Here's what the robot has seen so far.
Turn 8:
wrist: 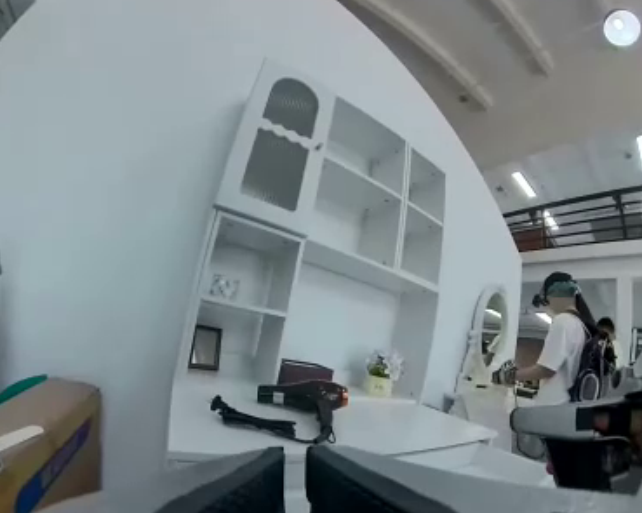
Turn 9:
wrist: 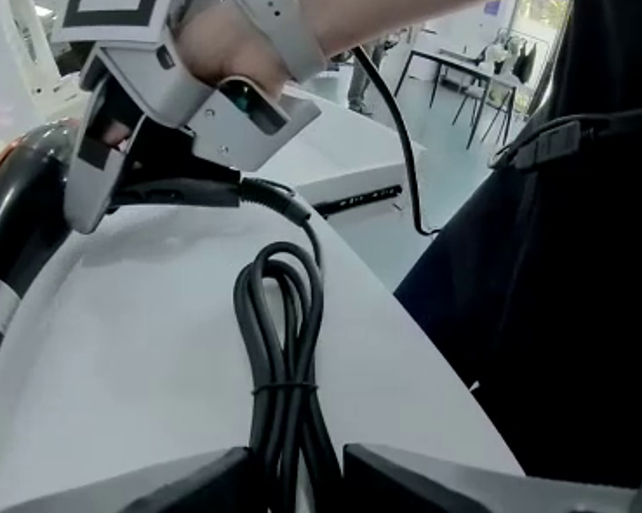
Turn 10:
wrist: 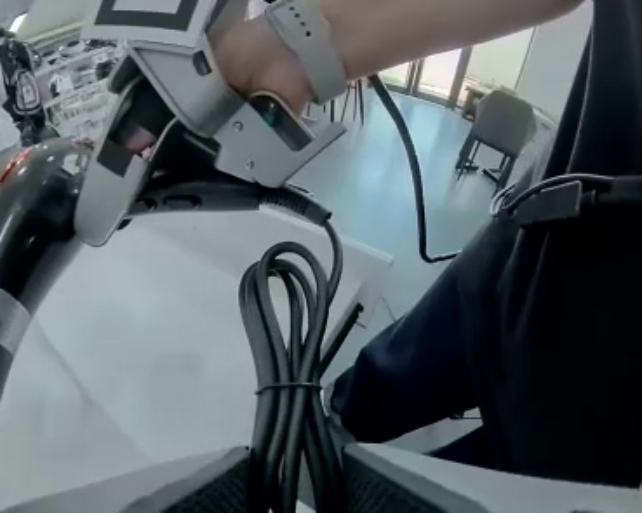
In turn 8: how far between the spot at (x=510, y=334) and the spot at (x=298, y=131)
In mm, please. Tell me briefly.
approx 2336 mm
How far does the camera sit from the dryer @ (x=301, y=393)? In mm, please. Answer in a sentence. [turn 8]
It's roughly 601 mm from the lens.
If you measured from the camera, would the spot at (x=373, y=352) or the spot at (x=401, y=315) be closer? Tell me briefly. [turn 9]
The spot at (x=373, y=352).
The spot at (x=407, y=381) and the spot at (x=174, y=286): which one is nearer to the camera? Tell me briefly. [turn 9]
Looks like the spot at (x=407, y=381).
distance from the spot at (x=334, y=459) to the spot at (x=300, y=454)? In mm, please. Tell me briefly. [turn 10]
~16 mm
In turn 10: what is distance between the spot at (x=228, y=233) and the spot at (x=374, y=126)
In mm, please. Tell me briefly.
About 3583 mm.
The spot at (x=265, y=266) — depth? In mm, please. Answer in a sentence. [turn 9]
It's 139 mm away.
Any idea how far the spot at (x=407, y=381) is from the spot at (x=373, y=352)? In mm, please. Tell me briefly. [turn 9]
approx 27 mm
